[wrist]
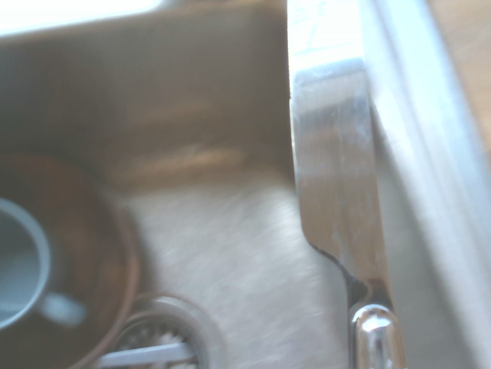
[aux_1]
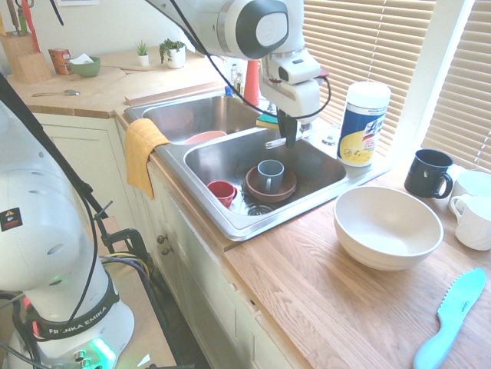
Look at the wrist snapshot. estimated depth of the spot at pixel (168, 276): 47.5 cm
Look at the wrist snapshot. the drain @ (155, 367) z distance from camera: 46.6 cm
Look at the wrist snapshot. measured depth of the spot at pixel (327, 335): 46.3 cm
